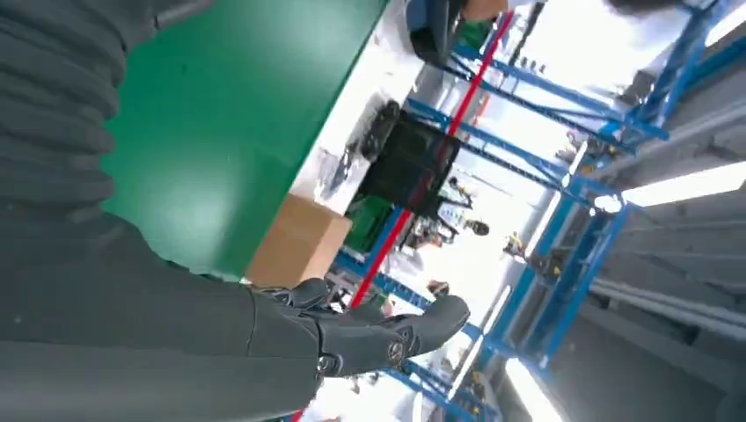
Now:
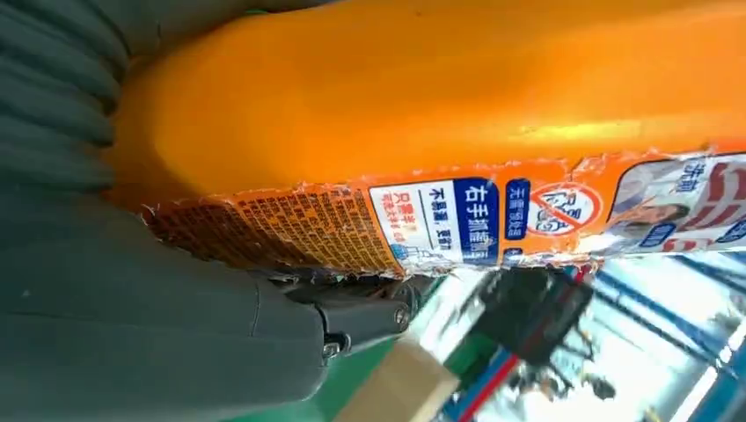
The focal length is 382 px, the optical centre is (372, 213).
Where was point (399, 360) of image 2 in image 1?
[297, 210]
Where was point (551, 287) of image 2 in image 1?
[429, 146]
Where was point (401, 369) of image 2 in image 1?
[298, 217]
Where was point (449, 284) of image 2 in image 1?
[327, 135]
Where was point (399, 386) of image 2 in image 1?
[299, 230]
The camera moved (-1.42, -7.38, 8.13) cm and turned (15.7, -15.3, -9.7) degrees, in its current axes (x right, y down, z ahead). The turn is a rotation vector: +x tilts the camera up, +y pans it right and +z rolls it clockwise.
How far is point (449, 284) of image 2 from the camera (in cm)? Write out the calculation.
Same point in image 1: (327, 135)
Lens distortion: small
Corrected for the turn = (327, 135) rotated by (-15.7, 15.3, 9.7) degrees = (434, 243)
Shift in y = 243 - 284 = -41 px
Pixels from centre = 243 - 213 = 30 px
Depth = (focal length * move down - pixels from centre * move ahead) / shift = (382 * (-7.38) - 30 * 8.13) / (-41) = (-2819.16 - 243.9) / (-41) = -3063.06 / (-41) = 74.7 cm
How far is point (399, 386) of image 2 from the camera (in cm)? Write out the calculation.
Same point in image 1: (299, 230)
Lens distortion: small
Corrected for the turn = (299, 230) rotated by (-15.7, 15.3, 9.7) degrees = (390, 333)
Shift in y = 333 - 386 = -53 px
Pixels from centre = 333 - 213 = 120 px
Depth = (focal length * move down - pixels from centre * move ahead) / shift = (382 * (-7.38) - 120 * 8.13) / (-53) = (-2819.16 - 975.6) / (-53) = -3794.76 / (-53) = 71.6 cm
